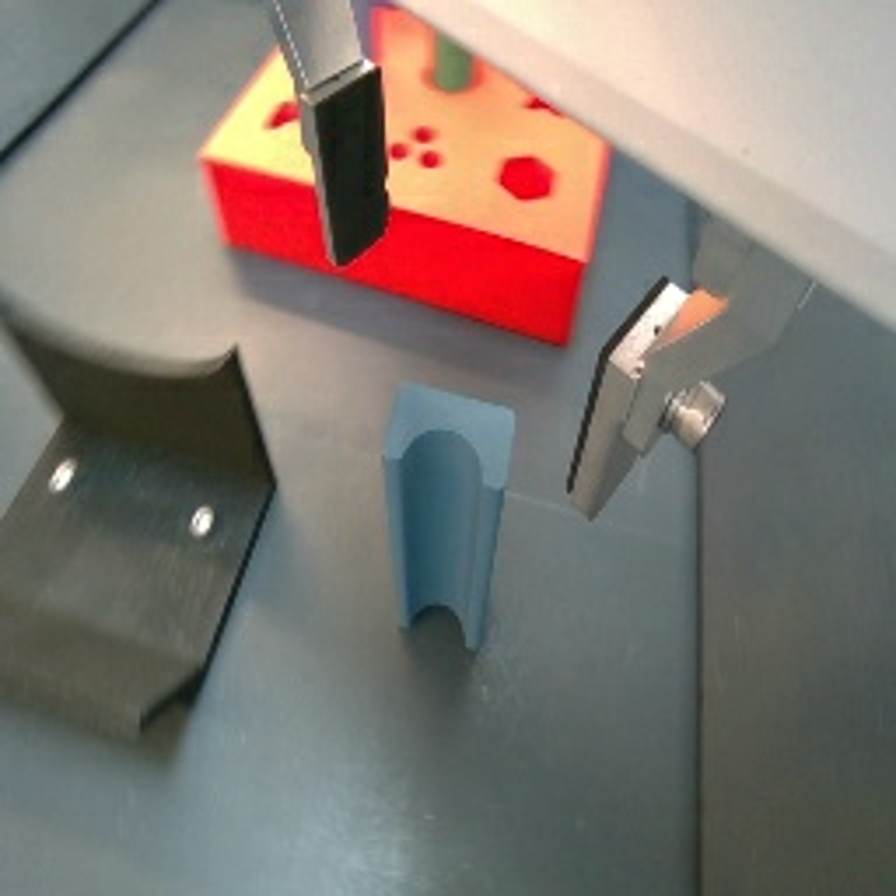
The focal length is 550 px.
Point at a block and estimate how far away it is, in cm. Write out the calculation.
Pixel: (446, 460)
Endpoints: (389, 509), (500, 525)
Apparent span = √((500 - 389)² + (525 - 509)²) = 112 px
Real span ≈ 3.7 cm
Distance from the camera = focal length · real span / apparent span = 550 · 3.7 / 112 = 18.2 cm
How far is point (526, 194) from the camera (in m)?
0.332
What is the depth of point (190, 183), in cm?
38.7
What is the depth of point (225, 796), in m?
0.213
